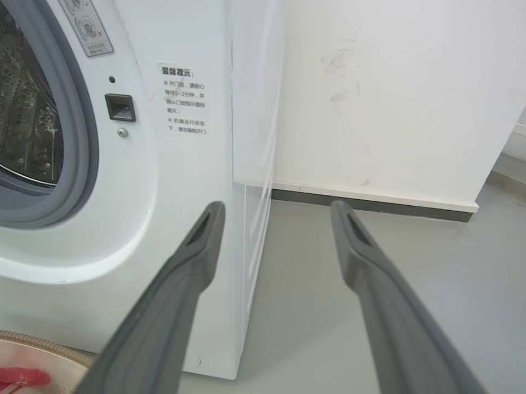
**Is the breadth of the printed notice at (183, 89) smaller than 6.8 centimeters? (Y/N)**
Y.

